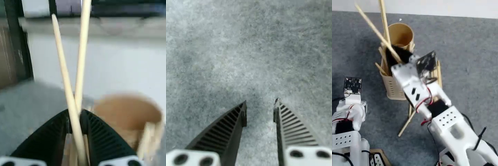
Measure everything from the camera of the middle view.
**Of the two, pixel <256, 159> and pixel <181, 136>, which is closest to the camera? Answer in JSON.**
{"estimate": "pixel <256, 159>"}

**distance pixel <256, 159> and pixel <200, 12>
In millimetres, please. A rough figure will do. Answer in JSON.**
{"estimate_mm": 179}

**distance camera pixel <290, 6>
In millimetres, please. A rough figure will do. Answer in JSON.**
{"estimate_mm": 169}

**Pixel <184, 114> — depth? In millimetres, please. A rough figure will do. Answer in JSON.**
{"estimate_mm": 170}

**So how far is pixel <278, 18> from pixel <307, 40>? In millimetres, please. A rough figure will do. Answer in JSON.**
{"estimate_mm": 40}

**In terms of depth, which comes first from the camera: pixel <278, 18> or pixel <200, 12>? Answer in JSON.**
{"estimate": "pixel <278, 18>"}

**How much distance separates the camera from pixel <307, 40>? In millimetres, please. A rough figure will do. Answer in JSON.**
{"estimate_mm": 156}

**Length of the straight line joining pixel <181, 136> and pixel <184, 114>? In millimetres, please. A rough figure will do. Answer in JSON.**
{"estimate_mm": 22}

